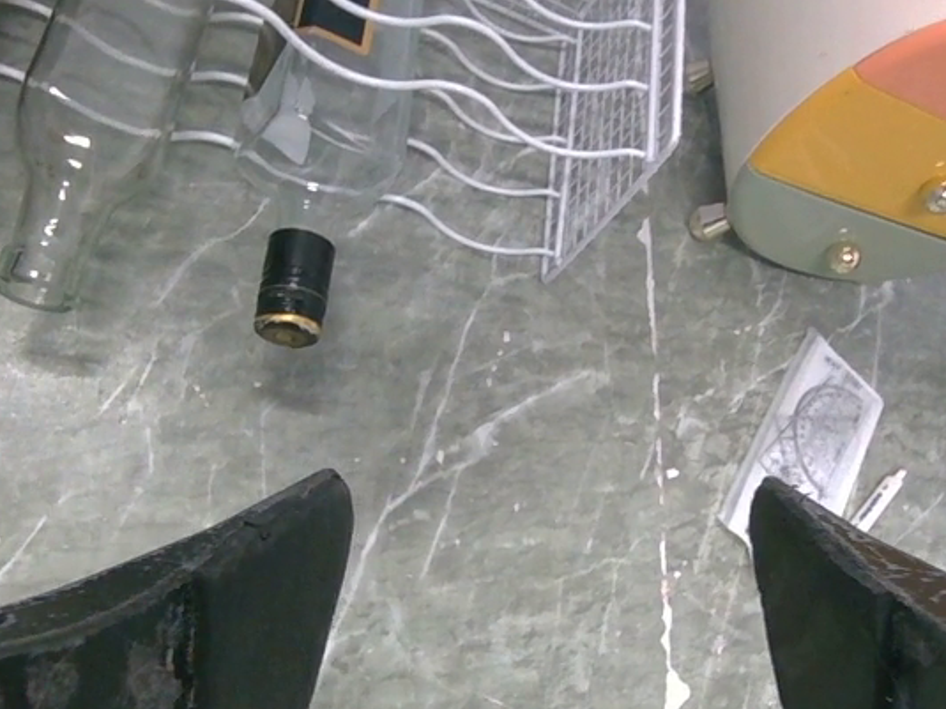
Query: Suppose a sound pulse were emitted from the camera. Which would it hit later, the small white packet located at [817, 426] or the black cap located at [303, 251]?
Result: The small white packet
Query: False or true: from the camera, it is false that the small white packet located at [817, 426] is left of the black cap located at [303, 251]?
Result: True
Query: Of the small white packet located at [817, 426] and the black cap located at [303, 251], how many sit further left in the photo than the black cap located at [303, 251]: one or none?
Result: None
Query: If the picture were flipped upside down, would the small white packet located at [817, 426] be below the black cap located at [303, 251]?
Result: No
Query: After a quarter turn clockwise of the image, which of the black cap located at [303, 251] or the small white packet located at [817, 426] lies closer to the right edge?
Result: The black cap
